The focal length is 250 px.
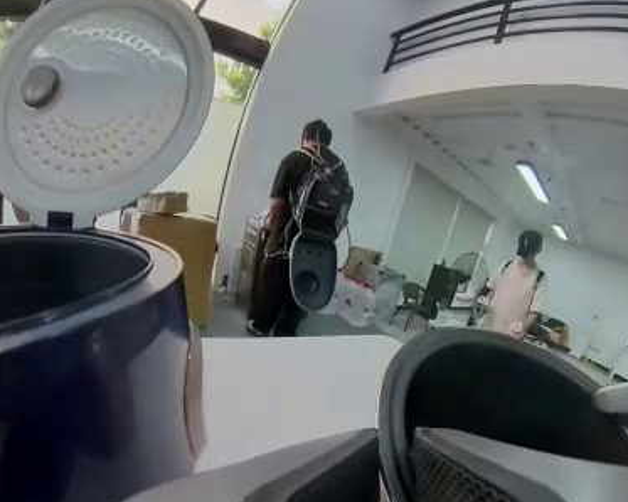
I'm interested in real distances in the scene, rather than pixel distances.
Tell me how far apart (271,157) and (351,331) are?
2066mm

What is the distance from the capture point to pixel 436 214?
168.13 inches

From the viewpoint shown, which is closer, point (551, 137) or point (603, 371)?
point (551, 137)

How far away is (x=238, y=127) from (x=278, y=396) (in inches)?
122.33

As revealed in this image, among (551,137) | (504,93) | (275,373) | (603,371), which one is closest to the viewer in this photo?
(275,373)

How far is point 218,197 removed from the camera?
300.3cm

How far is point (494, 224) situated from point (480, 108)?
12.176 feet

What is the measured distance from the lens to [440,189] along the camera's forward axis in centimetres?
413.9

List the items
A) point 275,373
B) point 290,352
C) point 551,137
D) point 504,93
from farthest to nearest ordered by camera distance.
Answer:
point 551,137 > point 504,93 > point 290,352 > point 275,373

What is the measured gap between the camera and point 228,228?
288.1cm

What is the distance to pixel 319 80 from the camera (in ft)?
9.429

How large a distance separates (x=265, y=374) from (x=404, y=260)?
408.9cm

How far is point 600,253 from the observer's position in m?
3.311

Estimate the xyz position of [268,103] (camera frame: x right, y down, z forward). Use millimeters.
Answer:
(-545, -1585, 2755)

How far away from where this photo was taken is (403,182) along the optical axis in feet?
12.353

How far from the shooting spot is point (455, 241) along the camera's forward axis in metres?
4.679

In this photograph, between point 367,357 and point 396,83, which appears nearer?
point 367,357

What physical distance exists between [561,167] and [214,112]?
4.128 meters

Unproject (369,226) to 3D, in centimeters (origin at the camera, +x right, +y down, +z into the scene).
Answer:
(78.8, -37.0, 369.5)

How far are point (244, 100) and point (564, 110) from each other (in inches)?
125.85

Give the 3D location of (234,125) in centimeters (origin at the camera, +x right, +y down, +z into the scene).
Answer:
(-91.8, -139.7, 289.3)

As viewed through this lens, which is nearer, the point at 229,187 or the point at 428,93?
the point at 428,93

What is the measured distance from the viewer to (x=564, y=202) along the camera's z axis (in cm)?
297.2
